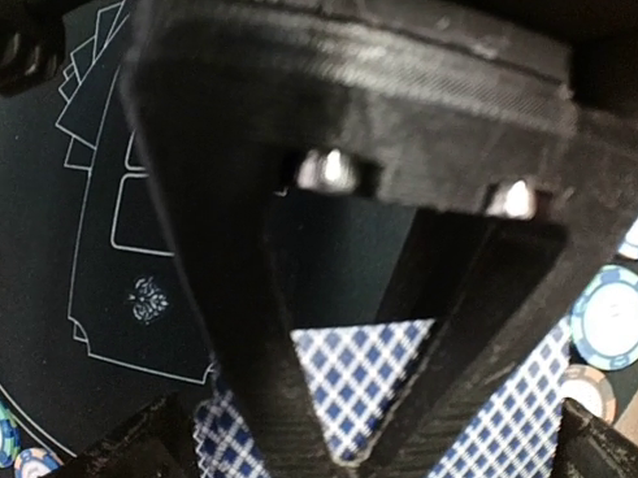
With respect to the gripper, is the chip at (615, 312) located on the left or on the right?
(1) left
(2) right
(2) right
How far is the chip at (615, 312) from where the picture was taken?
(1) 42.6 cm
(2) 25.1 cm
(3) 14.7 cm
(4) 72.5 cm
(3) 14.7 cm
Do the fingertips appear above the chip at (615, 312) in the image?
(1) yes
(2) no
(2) no
